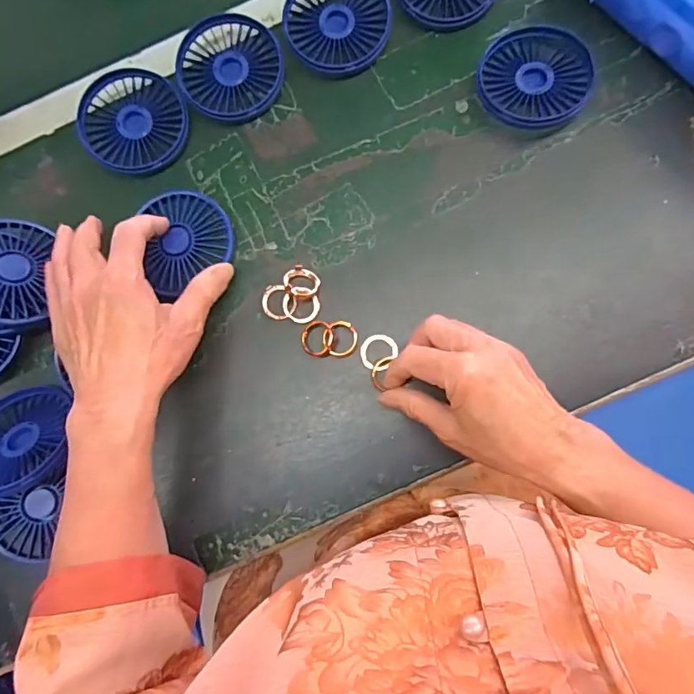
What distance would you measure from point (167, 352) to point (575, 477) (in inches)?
10.47

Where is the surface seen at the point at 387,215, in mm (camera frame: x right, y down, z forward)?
(33, -106, 382)

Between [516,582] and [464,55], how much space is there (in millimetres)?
394

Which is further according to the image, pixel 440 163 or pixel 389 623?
pixel 440 163

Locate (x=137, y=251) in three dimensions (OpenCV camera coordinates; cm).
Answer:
(-14.5, -6.6, 32.7)

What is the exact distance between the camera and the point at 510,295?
365mm

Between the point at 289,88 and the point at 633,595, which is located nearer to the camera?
the point at 633,595

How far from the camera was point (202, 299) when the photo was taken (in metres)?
0.346

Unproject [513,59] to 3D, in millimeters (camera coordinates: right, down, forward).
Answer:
(133, -230, 378)

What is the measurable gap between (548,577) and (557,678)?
1.58 inches

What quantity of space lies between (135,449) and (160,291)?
0.464ft

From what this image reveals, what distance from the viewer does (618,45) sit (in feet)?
1.245

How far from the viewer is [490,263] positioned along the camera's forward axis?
37.0cm

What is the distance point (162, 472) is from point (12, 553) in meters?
0.116

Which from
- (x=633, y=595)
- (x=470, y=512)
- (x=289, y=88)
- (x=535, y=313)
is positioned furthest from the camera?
(x=289, y=88)

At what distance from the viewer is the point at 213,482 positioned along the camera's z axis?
0.368 m

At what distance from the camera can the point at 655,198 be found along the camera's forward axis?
0.363 metres

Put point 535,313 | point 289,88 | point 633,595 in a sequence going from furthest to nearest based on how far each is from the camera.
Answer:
point 289,88 > point 535,313 > point 633,595

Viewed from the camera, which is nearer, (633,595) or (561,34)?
(633,595)

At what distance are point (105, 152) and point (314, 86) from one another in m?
0.182

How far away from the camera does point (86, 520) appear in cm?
27.2

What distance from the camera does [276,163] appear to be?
394 mm

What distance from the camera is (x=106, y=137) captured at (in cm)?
39.3
